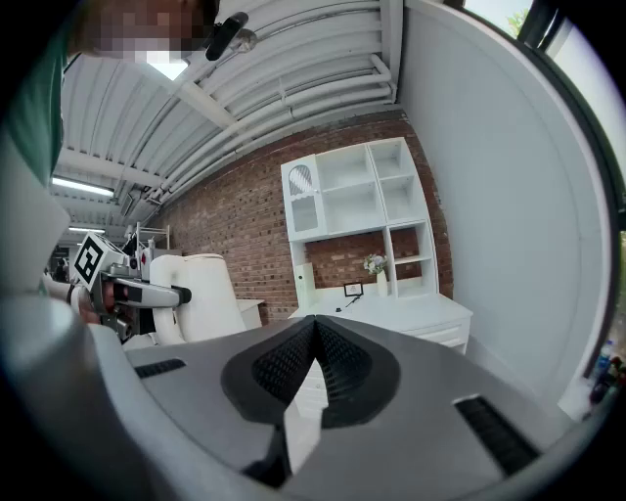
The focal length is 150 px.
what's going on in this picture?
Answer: a fisheye view past a gripper shows a white desk with a hutch against a brick wall, with a white chair and another robotic gripper off to the left.
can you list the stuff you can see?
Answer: gripper, white desk with shelves, flowers in a vase, small frame, white chair, brick wall, ceiling pipes
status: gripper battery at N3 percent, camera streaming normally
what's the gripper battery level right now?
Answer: N3 percent
How far into the scene is pixel (329, 255), counting from the camera? Report lengths in meters. Format: JSON
Answer: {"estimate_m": 1.37}
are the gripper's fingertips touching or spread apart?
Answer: touching at the tips
